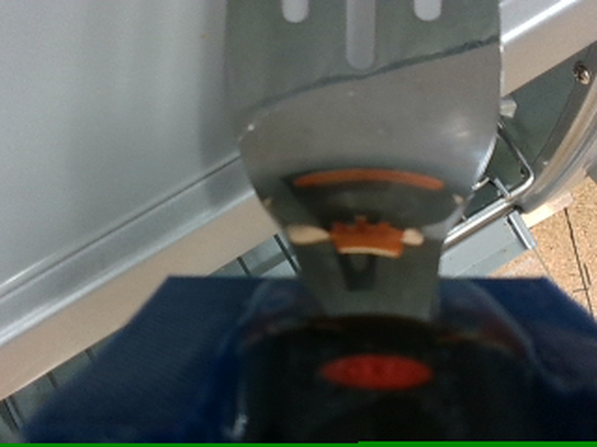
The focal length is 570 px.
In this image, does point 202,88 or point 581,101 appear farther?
point 581,101

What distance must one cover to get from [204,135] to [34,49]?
0.149ft

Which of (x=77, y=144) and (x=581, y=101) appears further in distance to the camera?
(x=581, y=101)

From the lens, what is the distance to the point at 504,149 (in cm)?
25.0

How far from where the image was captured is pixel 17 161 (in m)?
0.130

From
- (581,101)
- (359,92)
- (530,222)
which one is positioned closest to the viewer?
(359,92)

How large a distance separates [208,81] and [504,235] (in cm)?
21.5

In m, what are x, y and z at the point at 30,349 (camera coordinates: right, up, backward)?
(-0.064, -0.029, -0.133)

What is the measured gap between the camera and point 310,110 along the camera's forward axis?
0.104 metres

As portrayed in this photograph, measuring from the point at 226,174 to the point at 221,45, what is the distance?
0.030 metres

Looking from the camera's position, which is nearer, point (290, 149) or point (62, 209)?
point (290, 149)

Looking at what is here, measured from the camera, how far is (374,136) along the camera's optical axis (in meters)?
0.103

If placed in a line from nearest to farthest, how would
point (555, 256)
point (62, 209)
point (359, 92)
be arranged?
point (359, 92) → point (62, 209) → point (555, 256)

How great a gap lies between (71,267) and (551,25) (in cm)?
12.7

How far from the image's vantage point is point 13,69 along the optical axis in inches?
5.27

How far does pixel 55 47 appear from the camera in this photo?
134 millimetres

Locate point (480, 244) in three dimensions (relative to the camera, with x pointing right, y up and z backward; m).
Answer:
(0.090, -0.012, -0.299)

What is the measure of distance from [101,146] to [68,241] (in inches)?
0.89

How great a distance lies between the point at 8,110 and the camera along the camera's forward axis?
0.434 feet

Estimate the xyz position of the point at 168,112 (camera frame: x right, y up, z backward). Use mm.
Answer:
(-32, 25, -131)

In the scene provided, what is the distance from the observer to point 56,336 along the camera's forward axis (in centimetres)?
13.5

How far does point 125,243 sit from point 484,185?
16.7 centimetres

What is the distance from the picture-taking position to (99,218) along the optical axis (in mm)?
129
